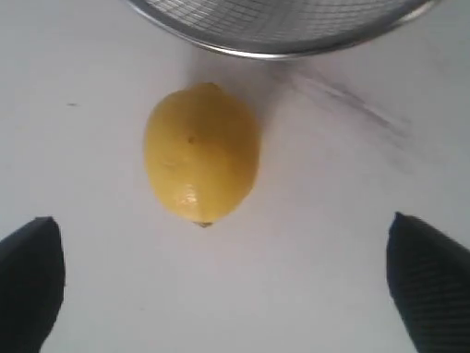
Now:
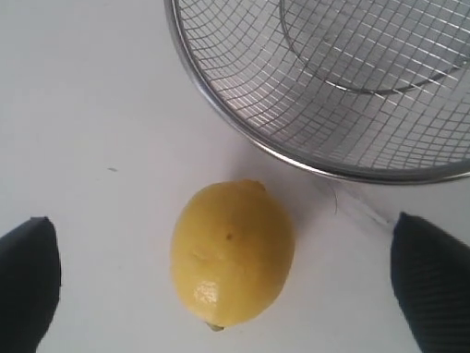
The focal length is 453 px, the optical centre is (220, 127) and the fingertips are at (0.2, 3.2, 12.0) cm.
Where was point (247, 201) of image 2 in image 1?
[201, 104]
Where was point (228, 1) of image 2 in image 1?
out of view
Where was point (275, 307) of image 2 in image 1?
[256, 195]
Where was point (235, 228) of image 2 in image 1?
[194, 131]
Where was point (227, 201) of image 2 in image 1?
[181, 109]
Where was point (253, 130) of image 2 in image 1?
[187, 30]
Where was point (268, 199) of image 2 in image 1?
[223, 97]
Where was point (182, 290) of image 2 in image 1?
[162, 197]
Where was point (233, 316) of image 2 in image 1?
[215, 210]
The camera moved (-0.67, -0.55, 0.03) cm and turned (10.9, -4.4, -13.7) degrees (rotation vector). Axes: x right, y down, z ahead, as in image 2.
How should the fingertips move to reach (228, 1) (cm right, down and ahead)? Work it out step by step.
In image 1: out of view, so can't triangulate
Depth by eye ≈ 25.9 cm
Right of the camera = (x − centre x) × depth ÷ focal length = (228 − 220) × 25.9 ÷ 453 = 0.5 cm
Down from the camera = (y − centre y) × depth ÷ focal length = (1 − 127) × 25.9 ÷ 453 = -7.2 cm
From the fingertips = (right, down, depth) − fingertips = (0.5, -7.2, 25.9) − (0.2, 3.2, 12.0) = (0.3, -10.4, 13.9) cm
Between the fingers? no
